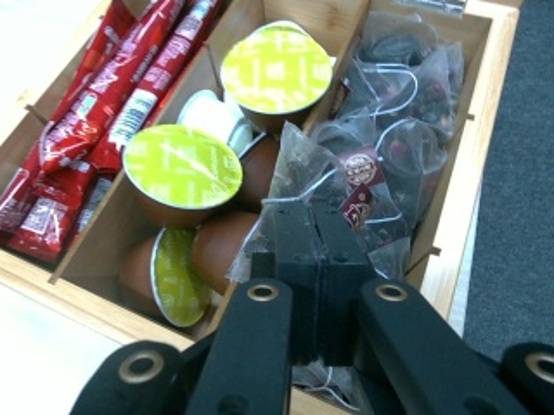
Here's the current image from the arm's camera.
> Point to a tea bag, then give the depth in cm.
(312, 185), 15 cm
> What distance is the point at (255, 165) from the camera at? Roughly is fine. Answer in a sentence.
The camera is separated from the point at (255, 165) by 19 cm.
